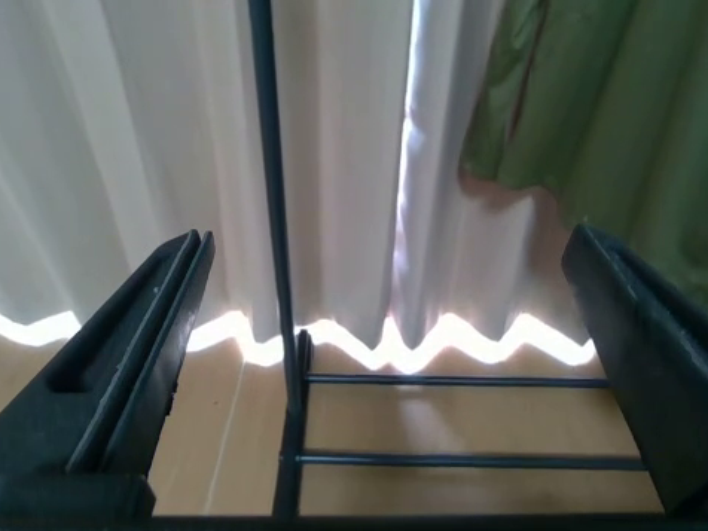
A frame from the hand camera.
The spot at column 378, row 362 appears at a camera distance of 1.010 metres.
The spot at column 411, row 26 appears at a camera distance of 0.624 metres.
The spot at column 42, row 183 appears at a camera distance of 0.805 metres.
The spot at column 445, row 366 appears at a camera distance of 1.002 metres.
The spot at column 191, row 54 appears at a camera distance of 0.675 metres.
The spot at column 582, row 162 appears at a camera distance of 0.620 metres.
